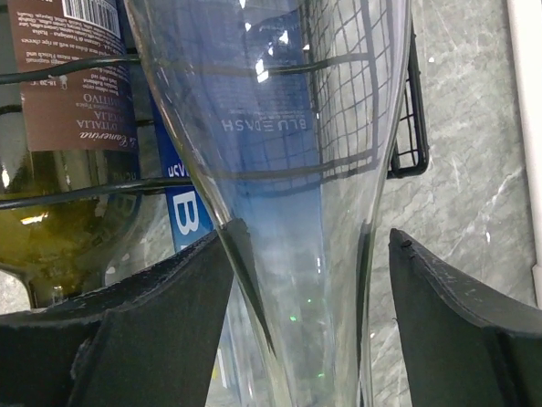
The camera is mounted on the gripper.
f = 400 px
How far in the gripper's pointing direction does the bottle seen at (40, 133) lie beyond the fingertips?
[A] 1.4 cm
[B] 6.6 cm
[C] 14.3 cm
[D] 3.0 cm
[D] 3.0 cm
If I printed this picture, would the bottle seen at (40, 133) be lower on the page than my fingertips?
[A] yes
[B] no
[B] no
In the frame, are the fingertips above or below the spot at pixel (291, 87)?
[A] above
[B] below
[B] below
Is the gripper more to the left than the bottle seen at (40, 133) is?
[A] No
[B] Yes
[A] No
